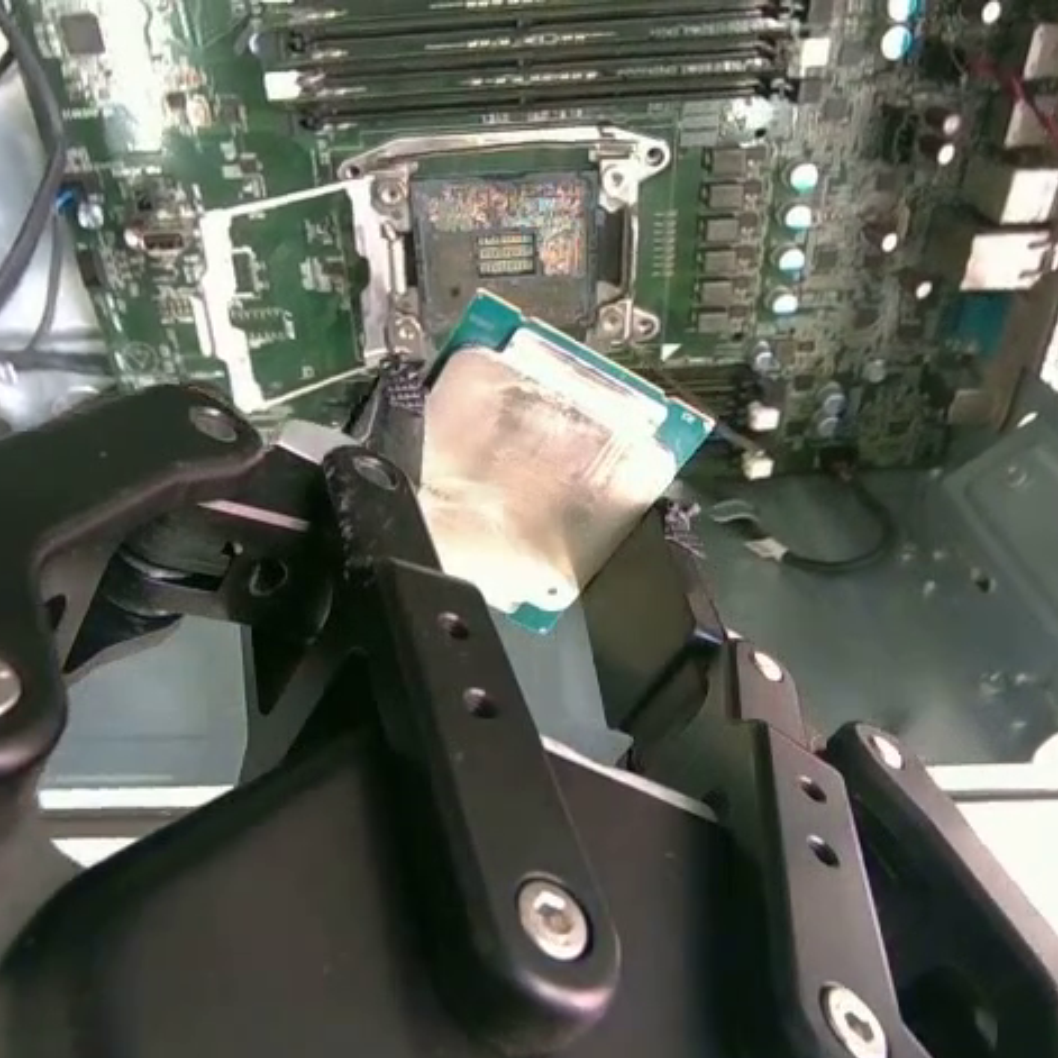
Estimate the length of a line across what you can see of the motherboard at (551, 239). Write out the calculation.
True size ≈ 30.3 cm
Opposite edges: (77, 239), (1056, 239)
Size in the image = 1056 − 77 = 979 px
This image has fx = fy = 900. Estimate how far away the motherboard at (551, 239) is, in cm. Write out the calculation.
Depth = focal length × true size ÷ size in the image = 900 × 30.3 ÷ 979 = 27.9 cm
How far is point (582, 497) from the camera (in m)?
0.148
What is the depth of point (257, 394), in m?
0.324
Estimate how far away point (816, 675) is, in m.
0.260
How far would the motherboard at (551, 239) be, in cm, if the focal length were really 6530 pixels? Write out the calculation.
Depth = focal length × true size ÷ size in the image = 6530 × 30.3 ÷ 979 = 202.1 cm
